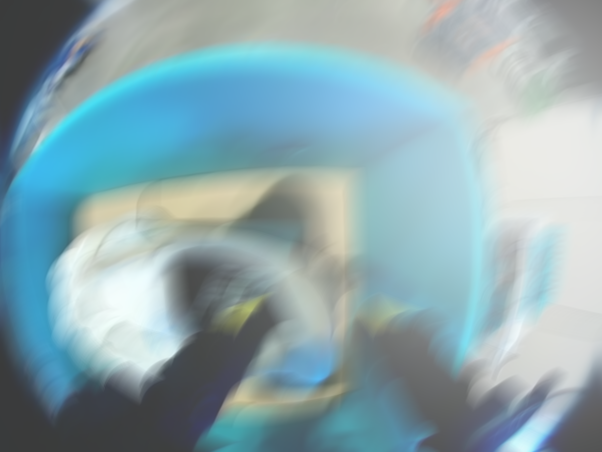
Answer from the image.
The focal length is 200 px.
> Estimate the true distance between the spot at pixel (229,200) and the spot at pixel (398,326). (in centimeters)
16.0 cm
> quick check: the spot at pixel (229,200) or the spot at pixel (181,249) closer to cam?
the spot at pixel (181,249)
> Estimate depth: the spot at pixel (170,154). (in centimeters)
9.1 cm
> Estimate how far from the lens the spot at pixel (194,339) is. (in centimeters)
6.2 cm
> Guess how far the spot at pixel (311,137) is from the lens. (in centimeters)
10.0 cm
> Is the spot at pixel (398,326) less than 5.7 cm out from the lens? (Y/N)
N
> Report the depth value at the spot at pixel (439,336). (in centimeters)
8.4 cm
